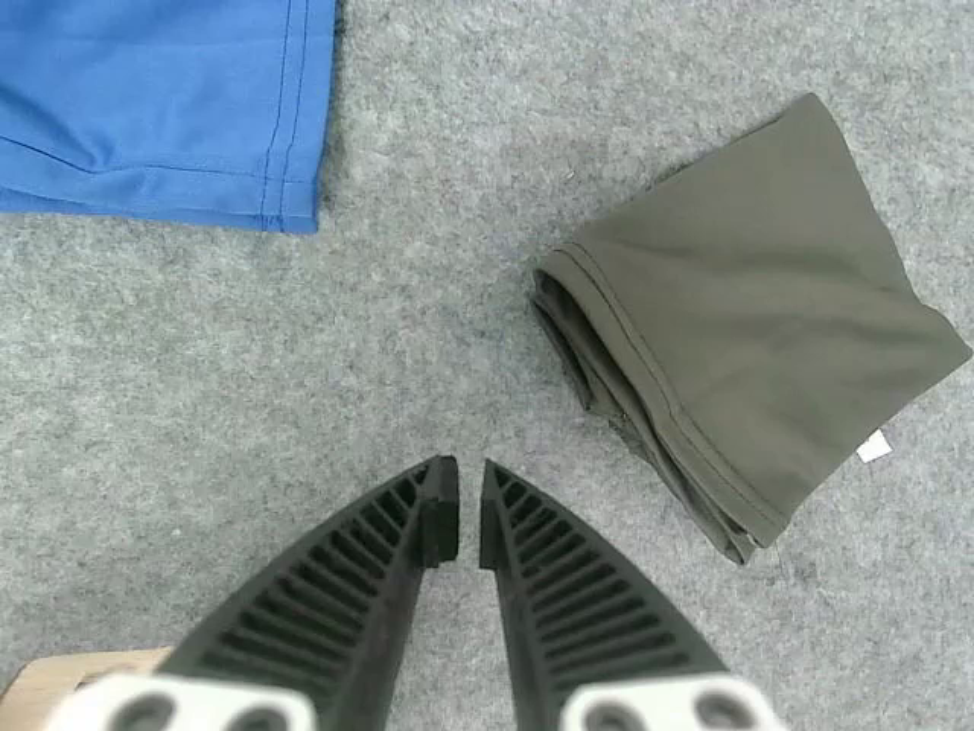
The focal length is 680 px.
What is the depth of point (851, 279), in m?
0.329
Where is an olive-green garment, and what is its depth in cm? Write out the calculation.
Location: (735, 316)
Endpoints: (661, 183), (832, 471)
Size in the image = √((832 - 661)² + (471 - 183)²) = 335 px
Real size ≈ 14.8 cm
Distance = focal length × real size / size in the image = 680 × 14.8 / 335 = 30.0 cm
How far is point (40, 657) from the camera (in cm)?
24.3
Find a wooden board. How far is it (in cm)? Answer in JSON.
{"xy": [49, 678], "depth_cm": 24.4}
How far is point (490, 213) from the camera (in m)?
0.295
